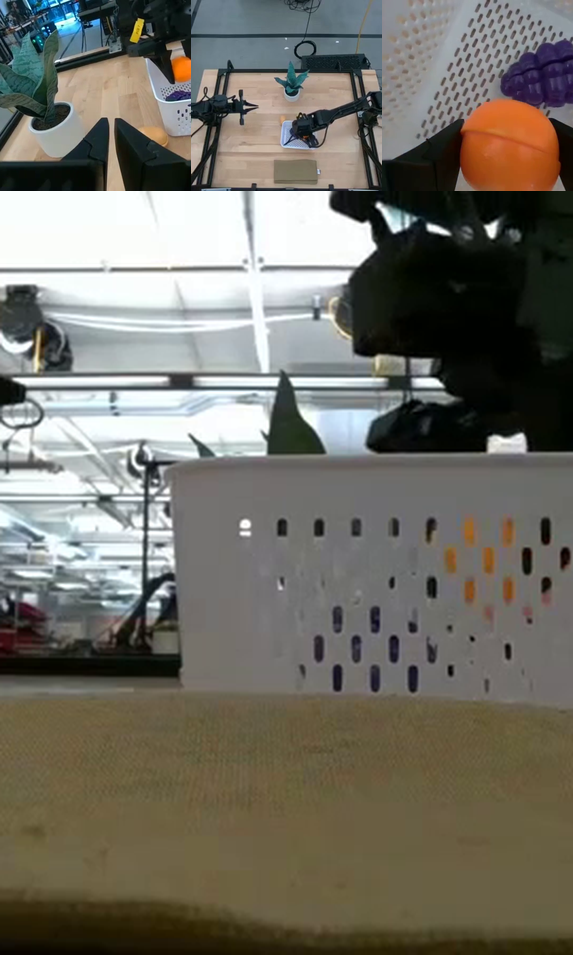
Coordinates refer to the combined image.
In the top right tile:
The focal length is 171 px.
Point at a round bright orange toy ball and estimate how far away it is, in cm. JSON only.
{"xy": [508, 143], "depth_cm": 7.4}
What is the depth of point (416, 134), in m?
0.157
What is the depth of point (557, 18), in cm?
15.4
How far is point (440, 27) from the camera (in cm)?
13.6
